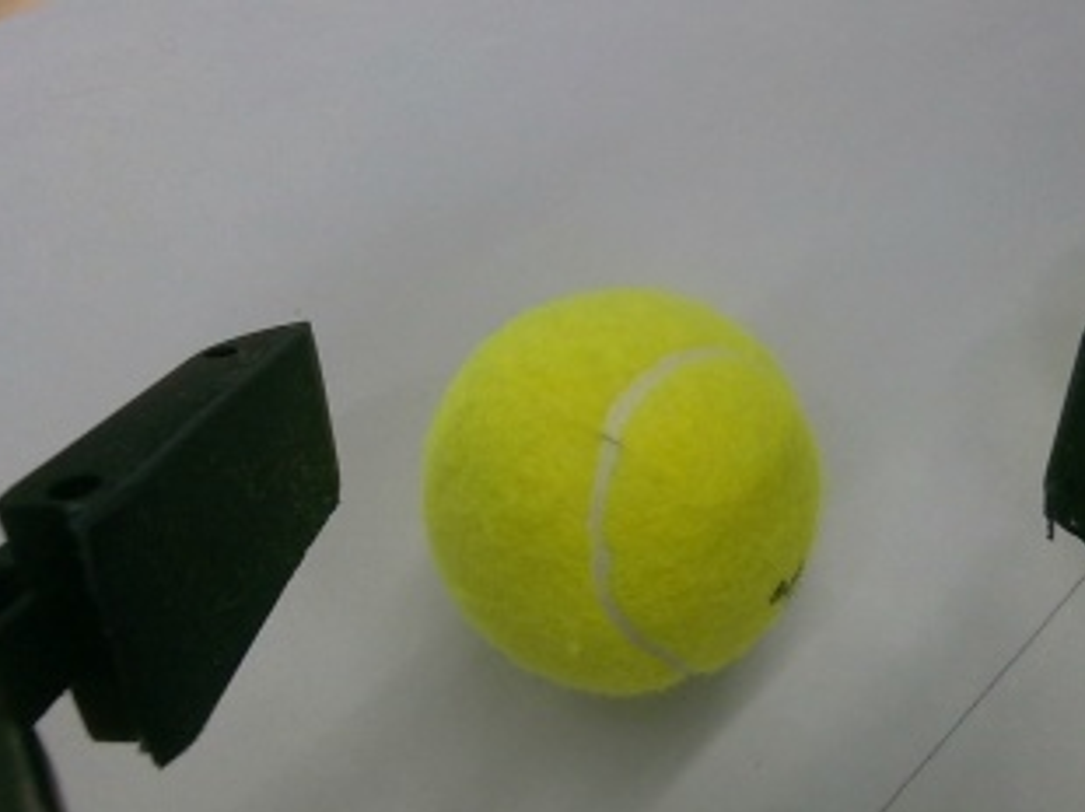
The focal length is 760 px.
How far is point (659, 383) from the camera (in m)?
0.104
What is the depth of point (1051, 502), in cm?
9.1
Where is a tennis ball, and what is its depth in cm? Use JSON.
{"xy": [621, 470], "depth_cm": 9.9}
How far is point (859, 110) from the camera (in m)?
0.218
